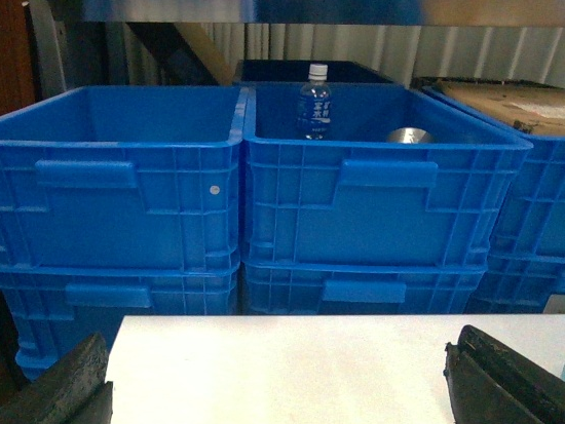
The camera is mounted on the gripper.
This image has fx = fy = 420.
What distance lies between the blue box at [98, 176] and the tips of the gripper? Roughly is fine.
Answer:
15 in.
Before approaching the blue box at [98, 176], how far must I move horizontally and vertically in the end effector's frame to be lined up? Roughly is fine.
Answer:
Left by 6 in and down by 3 in.
